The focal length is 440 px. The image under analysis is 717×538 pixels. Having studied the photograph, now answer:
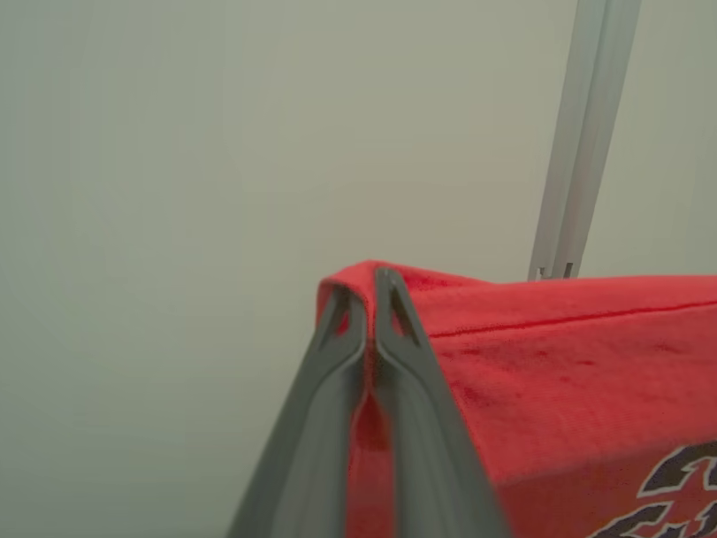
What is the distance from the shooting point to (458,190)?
0.433 m

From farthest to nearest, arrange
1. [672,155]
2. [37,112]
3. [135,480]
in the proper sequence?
[135,480], [672,155], [37,112]

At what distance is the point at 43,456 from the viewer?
0.504 m

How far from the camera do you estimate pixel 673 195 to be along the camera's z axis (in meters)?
0.465

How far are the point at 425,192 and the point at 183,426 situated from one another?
15.12 inches

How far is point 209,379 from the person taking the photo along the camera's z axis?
0.485 meters

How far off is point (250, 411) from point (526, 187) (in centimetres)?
39.3

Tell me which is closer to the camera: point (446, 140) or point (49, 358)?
point (446, 140)

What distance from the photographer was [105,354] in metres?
0.463

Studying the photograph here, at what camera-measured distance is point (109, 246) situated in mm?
420

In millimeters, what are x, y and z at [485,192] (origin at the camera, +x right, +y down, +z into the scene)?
(129, -77, 436)

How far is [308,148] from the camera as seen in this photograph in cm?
40.4

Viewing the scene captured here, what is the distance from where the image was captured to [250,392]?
19.54 inches

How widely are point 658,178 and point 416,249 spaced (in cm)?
27.1

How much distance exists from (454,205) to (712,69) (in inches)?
11.49

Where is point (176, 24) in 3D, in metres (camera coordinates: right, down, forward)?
(-0.154, -0.208, 0.357)

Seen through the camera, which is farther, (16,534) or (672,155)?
(16,534)
